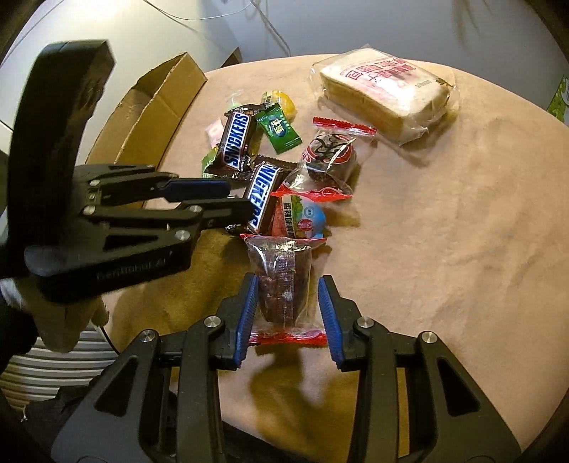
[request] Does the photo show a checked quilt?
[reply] no
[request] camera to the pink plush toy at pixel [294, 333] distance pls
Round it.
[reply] I can't see the pink plush toy here.
[request] Locate a dark brown snack and estimate the distance from the camera (inches).
[reply] [282, 274], 5 inches
